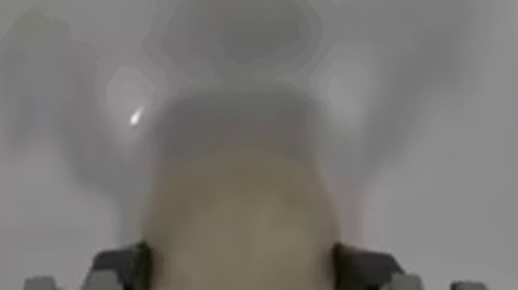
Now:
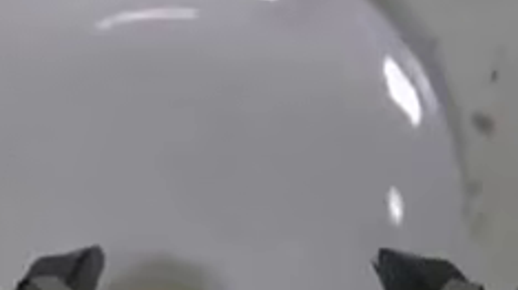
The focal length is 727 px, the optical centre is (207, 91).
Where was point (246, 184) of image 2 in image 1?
[497, 172]
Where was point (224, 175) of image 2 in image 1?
[461, 169]
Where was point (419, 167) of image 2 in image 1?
out of view
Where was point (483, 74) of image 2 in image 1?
out of view
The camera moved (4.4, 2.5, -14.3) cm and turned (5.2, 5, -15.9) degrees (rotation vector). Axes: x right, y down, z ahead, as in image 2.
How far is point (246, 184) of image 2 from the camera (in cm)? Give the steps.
Same point in image 1: (497, 172)
Lens distortion: small
Corrected for the turn = (497, 172) rotated by (-5.2, -5, 15.9) degrees = (390, 303)
Disparity in x = 390 - 246 = 144 px
Pixels from centre = 390 - 207 = 183 px
Depth = (focal length * move right - pixels from centre * move ahead) / disparity = (727 * 4.4 - 183 * (-14.3)) / 144 = (3198.8 - (-2616.9)) / 144 = 5815.7 / 144 = 40.4 cm
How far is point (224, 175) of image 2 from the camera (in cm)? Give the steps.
Same point in image 1: (461, 169)
Lens distortion: small
Corrected for the turn = (461, 169) rotated by (-5.2, -5, 15.9) degrees = (357, 291)
Disparity in x = 357 - 224 = 133 px
Pixels from centre = 357 - 207 = 150 px
Depth = (focal length * move right - pixels from centre * move ahead) / disparity = (727 * 4.4 - 150 * (-14.3)) / 133 = (3198.8 - (-2145)) / 133 = 5343.8 / 133 = 40.2 cm
